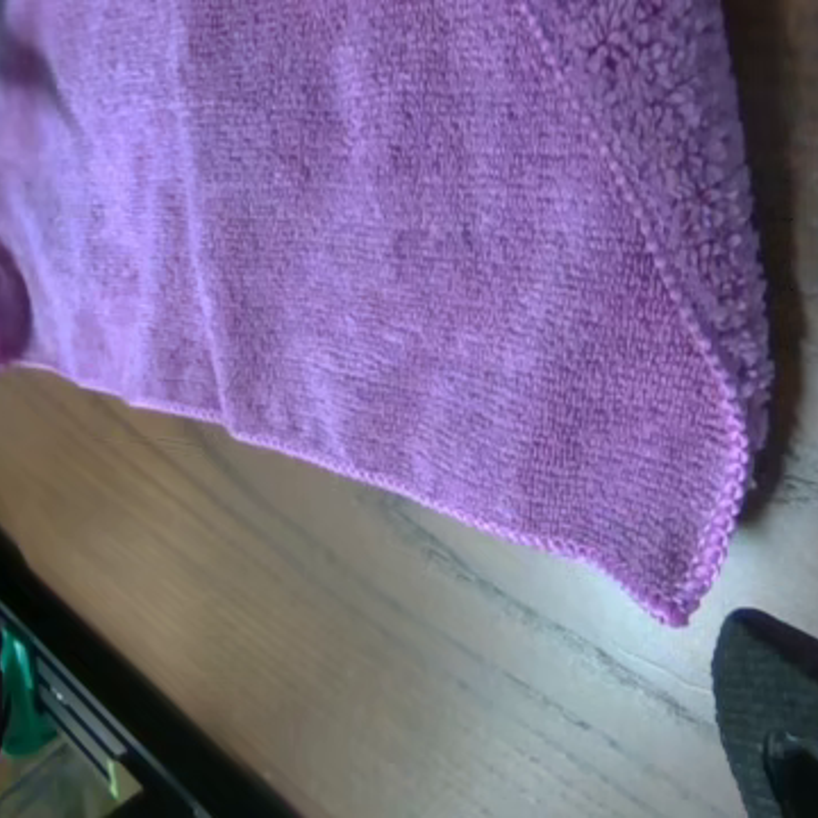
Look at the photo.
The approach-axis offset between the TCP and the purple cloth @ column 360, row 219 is 0.093 meters.
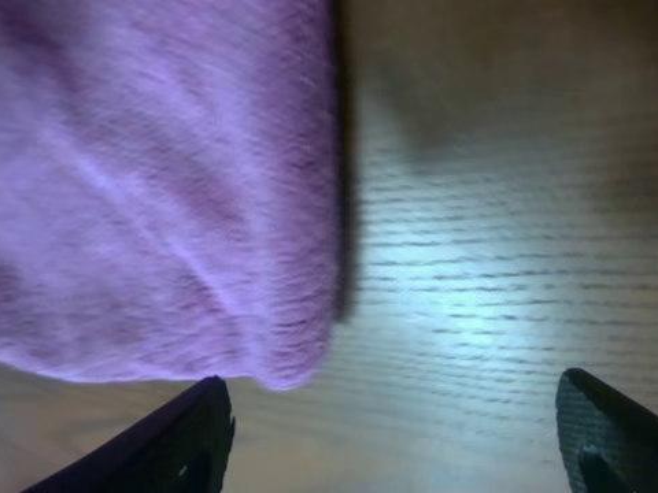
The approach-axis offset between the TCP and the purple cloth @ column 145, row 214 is 0.084 meters.
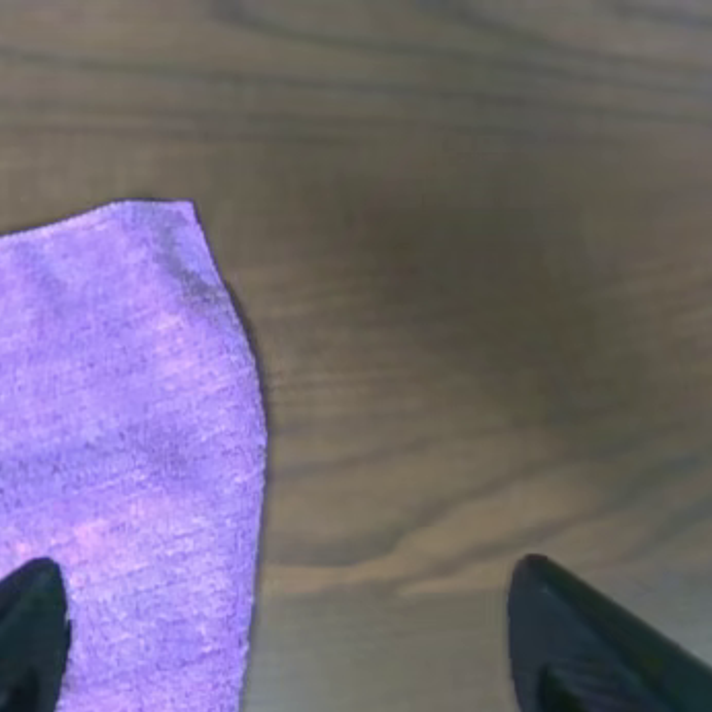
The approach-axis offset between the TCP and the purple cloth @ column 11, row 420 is 0.148 meters.
